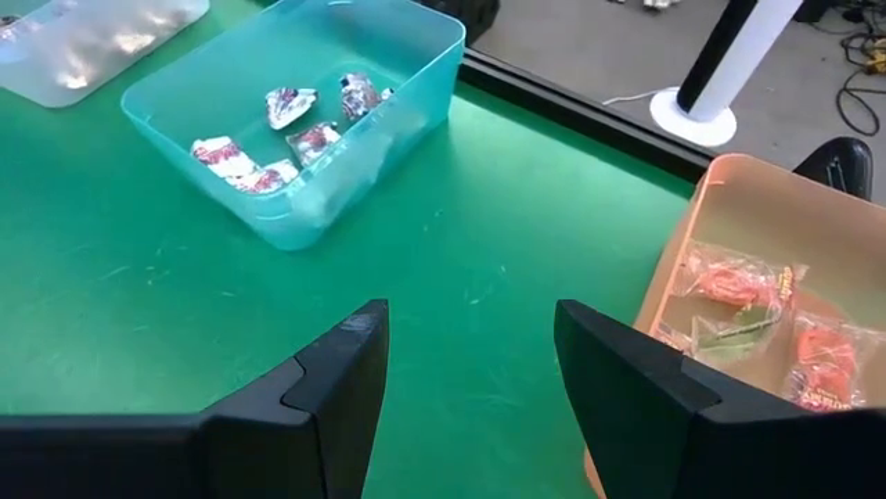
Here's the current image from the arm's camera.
Along the line the hand is pointing, how far ahead of the fingertips does the teal bin @ (312, 40) lie?
27.7 cm.
Would a move to the left bring the gripper in line with the teal bin @ (312, 40)?
Yes.
